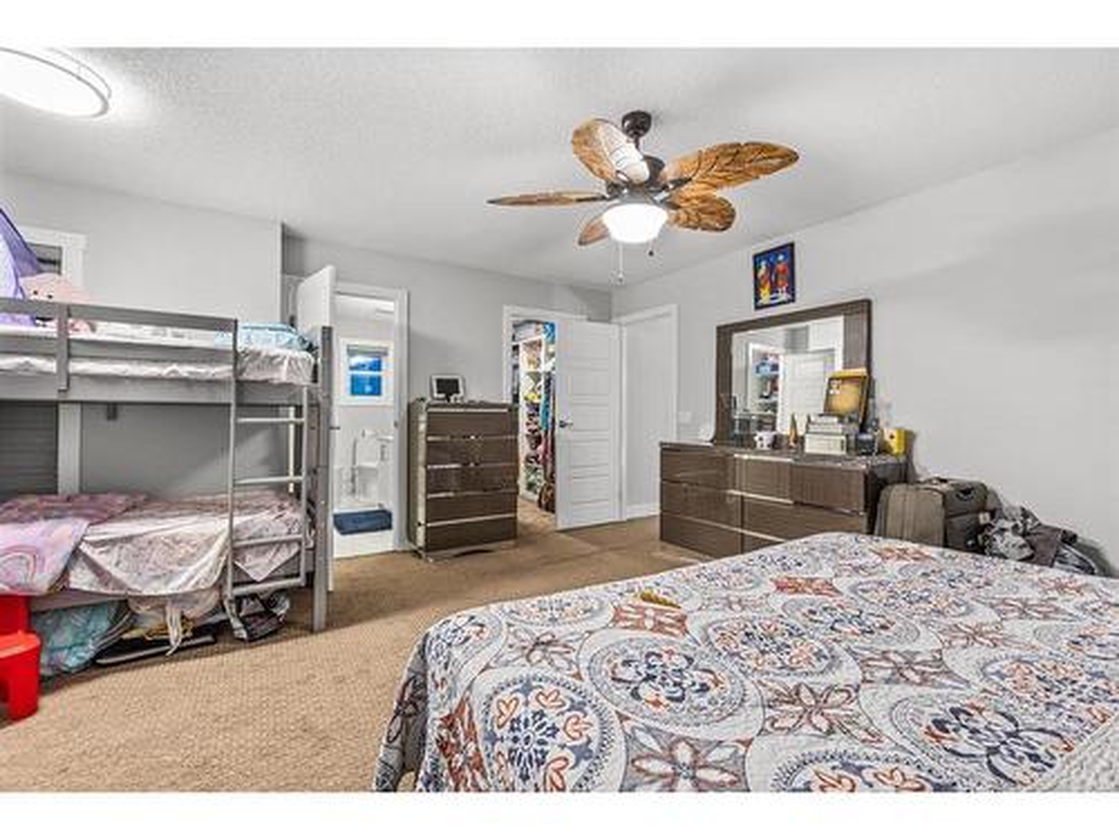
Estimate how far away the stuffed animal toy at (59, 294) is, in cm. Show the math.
Opposite edges: (23, 278), (94, 328)
Real size ~ 42.5 cm
Size in the image = sqrt((94 - 23)**2 + (328 - 278)**2) = 87 px
Focal length ~ 500 px
Distance from the camera = focal length * real size / size in the image = 500 * 42.5 / 87 = 244.3 cm
